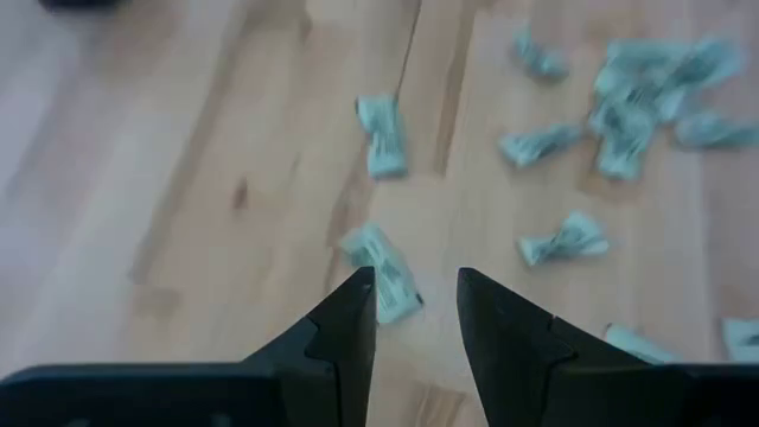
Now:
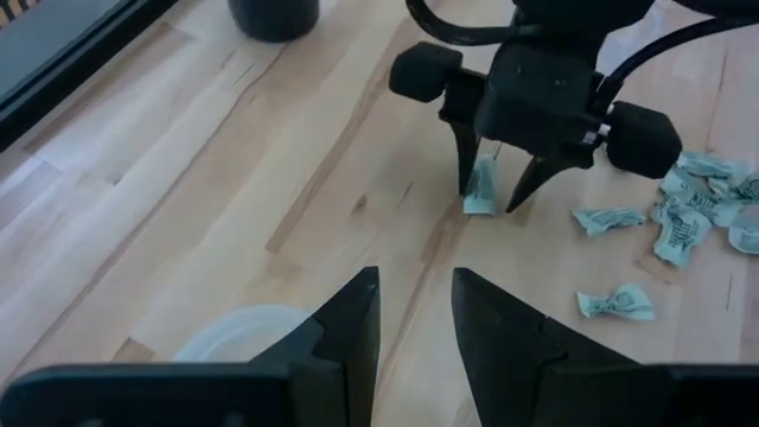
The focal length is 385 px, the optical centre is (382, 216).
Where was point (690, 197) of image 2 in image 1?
[628, 95]
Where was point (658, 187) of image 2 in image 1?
[590, 92]
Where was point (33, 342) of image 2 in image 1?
out of view
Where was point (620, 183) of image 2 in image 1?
[546, 96]
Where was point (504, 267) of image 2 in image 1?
[429, 229]
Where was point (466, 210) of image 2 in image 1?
[372, 171]
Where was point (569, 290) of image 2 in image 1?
[510, 238]
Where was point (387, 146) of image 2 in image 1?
[261, 113]
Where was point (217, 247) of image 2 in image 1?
[65, 293]
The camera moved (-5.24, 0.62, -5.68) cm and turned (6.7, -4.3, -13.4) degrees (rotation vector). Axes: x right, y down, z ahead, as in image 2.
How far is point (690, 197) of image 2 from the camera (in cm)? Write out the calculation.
In image 1: (628, 95)
Lens distortion: small
Corrected for the turn = (628, 95) rotated by (-6.7, 4.3, 13.4) degrees = (682, 202)
Shift in x = 682 - 690 = -8 px, too small to triangulate
Depth ≈ 33.1 cm
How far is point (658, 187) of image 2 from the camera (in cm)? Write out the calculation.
In image 1: (590, 92)
Lens distortion: small
Corrected for the turn = (590, 92) rotated by (-6.7, 4.3, 13.4) degrees = (642, 191)
Shift in x = 642 - 658 = -16 px
Pixels from centre = 642 - 382 = 260 px
Depth = (focal length · move right - pixels from centre · move ahead) / shift = (385 · (-5.24) - 260 · (-5.68)) / (-16) = (-2017.4 - (-1476.8)) / (-16) = -540.6 / (-16) = 33.8 cm
